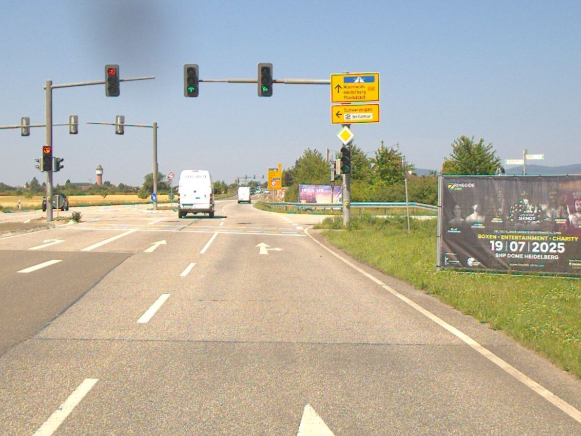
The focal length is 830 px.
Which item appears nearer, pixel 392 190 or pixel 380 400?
pixel 380 400

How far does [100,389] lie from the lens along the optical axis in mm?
6674

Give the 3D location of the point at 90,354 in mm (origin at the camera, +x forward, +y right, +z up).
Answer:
(7883, -1900, -1234)

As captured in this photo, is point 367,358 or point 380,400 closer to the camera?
point 380,400

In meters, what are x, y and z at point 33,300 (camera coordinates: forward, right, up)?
(11.89, -3.69, -1.12)

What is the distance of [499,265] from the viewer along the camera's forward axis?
1597 centimetres

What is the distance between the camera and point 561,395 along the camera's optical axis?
21.6 feet

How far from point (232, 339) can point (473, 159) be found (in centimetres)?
6066

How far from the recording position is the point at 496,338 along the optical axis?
916 centimetres

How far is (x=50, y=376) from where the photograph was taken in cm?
708

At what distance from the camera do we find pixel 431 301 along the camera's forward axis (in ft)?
40.5

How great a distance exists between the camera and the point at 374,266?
18.4 meters

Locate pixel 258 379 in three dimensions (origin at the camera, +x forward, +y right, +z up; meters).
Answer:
(7.02, -0.27, -1.30)

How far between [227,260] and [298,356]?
1175cm

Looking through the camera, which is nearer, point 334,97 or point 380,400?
point 380,400

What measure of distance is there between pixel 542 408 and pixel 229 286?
857 cm

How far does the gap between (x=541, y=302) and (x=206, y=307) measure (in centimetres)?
469

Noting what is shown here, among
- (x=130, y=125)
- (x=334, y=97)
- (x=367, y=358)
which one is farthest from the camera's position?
(x=130, y=125)

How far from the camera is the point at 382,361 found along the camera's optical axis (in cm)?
789

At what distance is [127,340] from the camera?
8.79 metres

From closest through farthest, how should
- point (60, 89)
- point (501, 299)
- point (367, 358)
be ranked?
point (367, 358), point (501, 299), point (60, 89)

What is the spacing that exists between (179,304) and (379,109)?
25.0 metres

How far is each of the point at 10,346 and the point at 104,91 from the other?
100 feet
